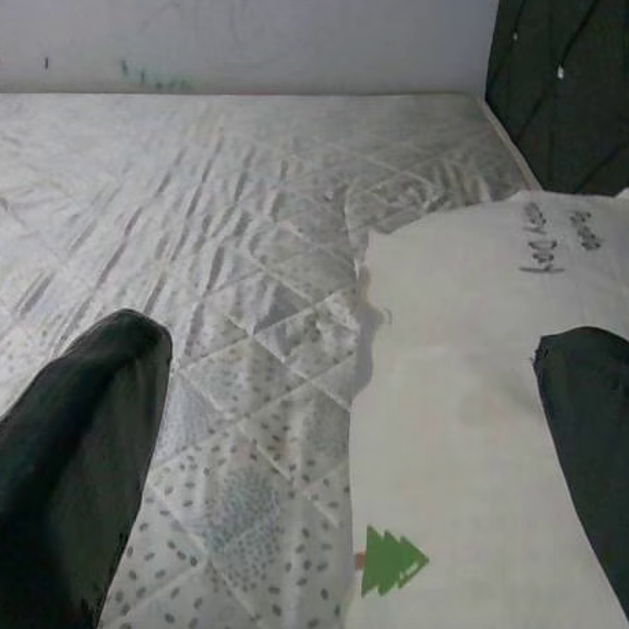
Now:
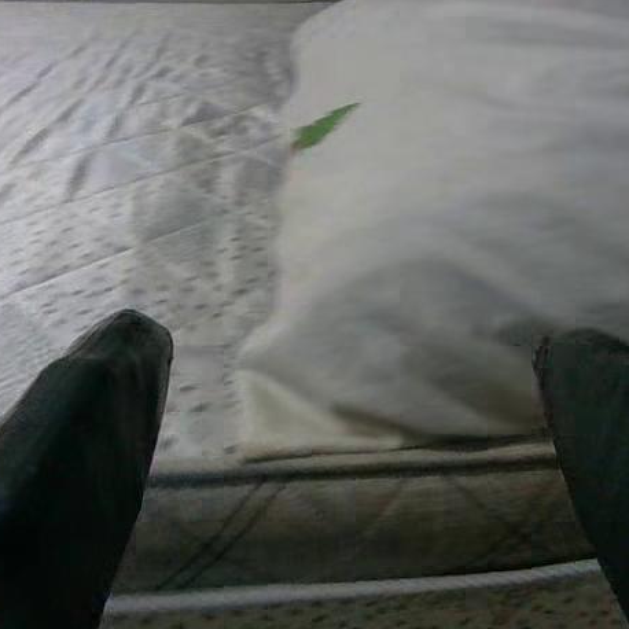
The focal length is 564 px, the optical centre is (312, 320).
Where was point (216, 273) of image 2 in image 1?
[281, 609]
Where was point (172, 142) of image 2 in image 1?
[245, 364]
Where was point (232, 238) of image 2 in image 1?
[298, 546]
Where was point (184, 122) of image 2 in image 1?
[258, 327]
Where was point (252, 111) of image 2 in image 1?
[327, 303]
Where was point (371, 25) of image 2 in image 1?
[447, 399]
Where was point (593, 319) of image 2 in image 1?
out of view
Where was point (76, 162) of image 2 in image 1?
hidden
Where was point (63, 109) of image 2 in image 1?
[146, 296]
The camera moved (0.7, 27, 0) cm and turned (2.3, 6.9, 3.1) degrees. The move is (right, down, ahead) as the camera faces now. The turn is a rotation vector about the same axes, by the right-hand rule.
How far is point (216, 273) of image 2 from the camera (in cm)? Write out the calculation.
Match in image 1: (281, 609)
Lens distortion: small
Corrected for the turn = (281, 609) rotated by (-2.3, -6.9, -3.1) degrees = (228, 645)
Shift in y = 645 − 273 = 372 px
Pixels from centre = 645 − 320 = 325 px
Depth = (focal length × move down − pixels from centre × move ahead) ÷ shift = (564 × 27 − 325 × 0) ÷ 372 = (15228 − 0) ÷ 372 = 15228 ÷ 372 = 40.9 cm
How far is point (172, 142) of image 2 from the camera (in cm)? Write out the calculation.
Match in image 1: (245, 364)
Lens distortion: small
Corrected for the turn = (245, 364) rotated by (-2.3, -6.9, -3.1) degrees = (178, 394)
Shift in y = 394 − 142 = 252 px
Pixels from centre = 394 − 320 = 74 px
Depth = (focal length × move down − pixels from centre × move ahead) ÷ shift = (564 × 27 − 74 × 0) ÷ 252 = (15228 − 0) ÷ 252 = 15228 ÷ 252 = 60.4 cm
